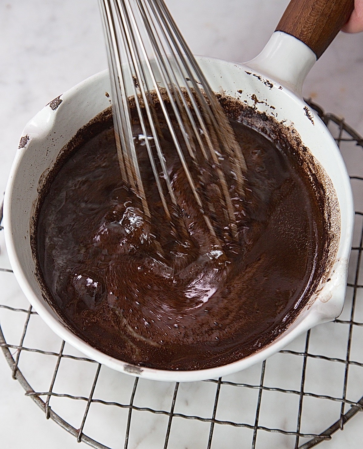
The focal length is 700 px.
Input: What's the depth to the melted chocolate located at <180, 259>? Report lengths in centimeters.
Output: Close to 36.3 centimeters.
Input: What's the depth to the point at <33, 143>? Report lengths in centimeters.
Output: Close to 35.7 centimeters.
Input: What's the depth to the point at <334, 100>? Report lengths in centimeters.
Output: Close to 43.6 centimeters.
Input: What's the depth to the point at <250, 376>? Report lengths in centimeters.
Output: Close to 37.6 centimeters.
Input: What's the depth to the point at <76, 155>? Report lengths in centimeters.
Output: Close to 38.9 centimeters.
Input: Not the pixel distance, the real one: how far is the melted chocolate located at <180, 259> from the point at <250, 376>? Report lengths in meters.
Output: It's about 0.075 meters.
